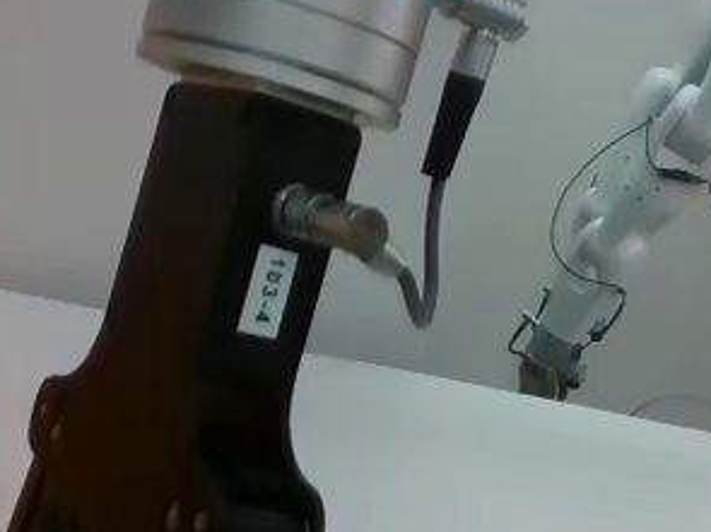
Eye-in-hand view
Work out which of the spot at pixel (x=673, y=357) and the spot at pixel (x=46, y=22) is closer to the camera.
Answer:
The spot at pixel (x=46, y=22).
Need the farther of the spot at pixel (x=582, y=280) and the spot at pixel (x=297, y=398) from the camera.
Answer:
The spot at pixel (x=582, y=280).
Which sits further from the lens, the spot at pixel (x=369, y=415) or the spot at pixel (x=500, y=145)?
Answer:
The spot at pixel (x=500, y=145).
